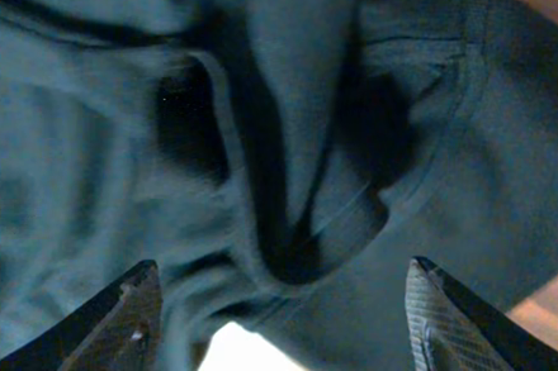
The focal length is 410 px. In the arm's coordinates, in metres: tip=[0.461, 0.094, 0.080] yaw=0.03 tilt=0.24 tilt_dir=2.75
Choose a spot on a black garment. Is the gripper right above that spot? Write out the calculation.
Black garment: at (232, 100)
Spot straight below the gripper: (324, 168)
Error right in the image ≈ -0.039 m
Error up in the image ≈ 0.024 m
Image right, in the arm's axes = (cos(yaw), sin(yaw)) = (cos(0.03), sin(0.03)) = (1.000, 0.030)
Image up, in the arm's axes = (-sin(yaw), cos(yaw)) = (-0.030, 1.000)
Move = error right × image right + error up × image up = -0.039 × (1.000, 0.030) + 0.024 × (-0.030, 1.000) = (-0.040, 0.023) m
New position = tip + move = (0.461, 0.094) + (-0.040, 0.023) = (0.421, 0.117) m
Distance to move = √((-0.040)² + 0.023²) = 0.046 m
Lined up (within 0.02 m)? 0.046 ≥ 0.02, so no
